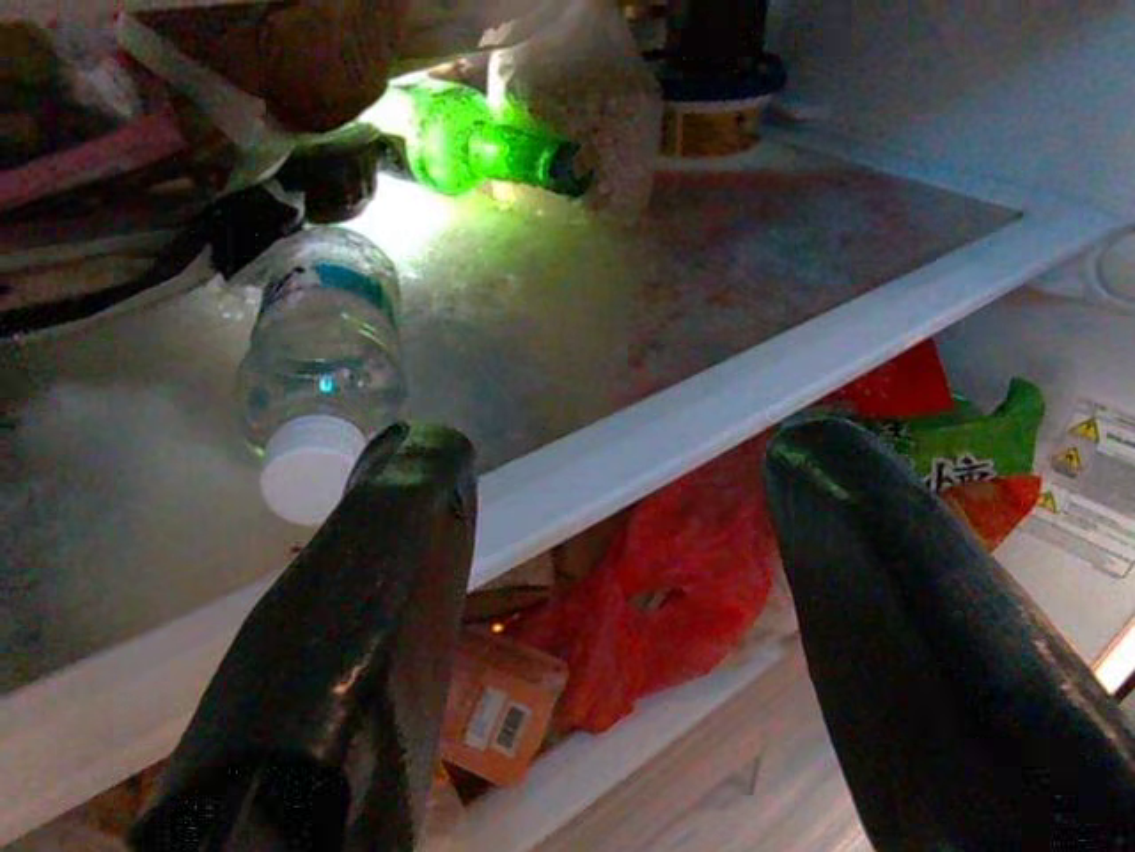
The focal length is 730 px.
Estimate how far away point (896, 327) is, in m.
0.317
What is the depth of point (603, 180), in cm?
41.0
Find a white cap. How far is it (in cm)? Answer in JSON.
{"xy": [313, 451], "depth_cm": 20.5}
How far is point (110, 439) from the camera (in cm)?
26.8
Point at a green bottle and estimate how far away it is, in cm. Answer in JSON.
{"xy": [458, 149], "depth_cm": 42.9}
